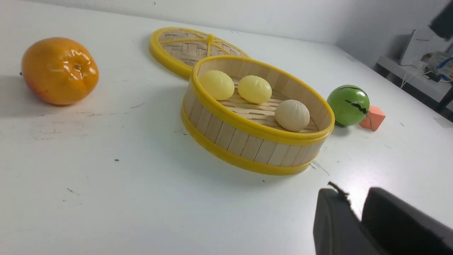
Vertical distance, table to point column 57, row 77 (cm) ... 5.0
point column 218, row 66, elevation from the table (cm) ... 5.6
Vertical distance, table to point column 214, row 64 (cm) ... 6.0
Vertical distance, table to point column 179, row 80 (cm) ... 0.0
